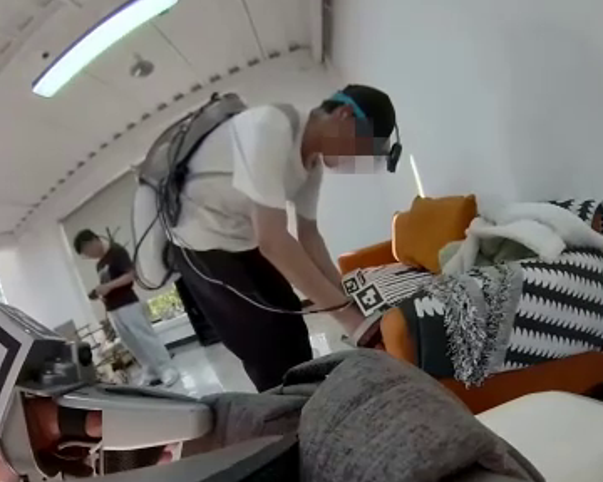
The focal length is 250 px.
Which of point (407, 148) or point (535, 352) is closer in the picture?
point (535, 352)

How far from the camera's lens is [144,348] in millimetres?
1811

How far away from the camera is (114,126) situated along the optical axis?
8.800 feet

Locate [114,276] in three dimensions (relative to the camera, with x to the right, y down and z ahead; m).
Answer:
(-1.524, 0.220, 1.801)

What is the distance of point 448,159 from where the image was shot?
4.023ft

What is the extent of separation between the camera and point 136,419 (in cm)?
10.5

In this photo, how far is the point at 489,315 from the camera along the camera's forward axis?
1.183 ft

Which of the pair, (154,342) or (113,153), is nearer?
(154,342)

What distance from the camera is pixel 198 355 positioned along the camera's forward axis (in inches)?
92.38

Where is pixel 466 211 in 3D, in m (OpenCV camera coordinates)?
(0.667, -0.147, 0.947)

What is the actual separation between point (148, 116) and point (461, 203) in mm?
3455

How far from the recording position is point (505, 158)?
31.88 inches

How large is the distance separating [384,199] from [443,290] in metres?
2.199

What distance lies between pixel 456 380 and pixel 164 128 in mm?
3577

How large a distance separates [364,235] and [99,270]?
252.0 centimetres

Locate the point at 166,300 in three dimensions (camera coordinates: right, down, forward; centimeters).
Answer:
(-184.8, 73.8, 315.6)

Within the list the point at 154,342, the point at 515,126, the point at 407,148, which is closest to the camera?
the point at 515,126

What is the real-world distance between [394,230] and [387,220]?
856 mm

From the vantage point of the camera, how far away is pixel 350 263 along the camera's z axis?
77.65 inches

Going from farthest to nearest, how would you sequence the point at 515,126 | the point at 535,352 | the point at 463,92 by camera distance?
the point at 463,92, the point at 515,126, the point at 535,352

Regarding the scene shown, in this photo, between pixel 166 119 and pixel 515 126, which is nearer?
pixel 515 126

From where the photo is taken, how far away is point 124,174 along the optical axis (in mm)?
3182

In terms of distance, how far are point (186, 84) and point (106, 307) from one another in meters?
2.491
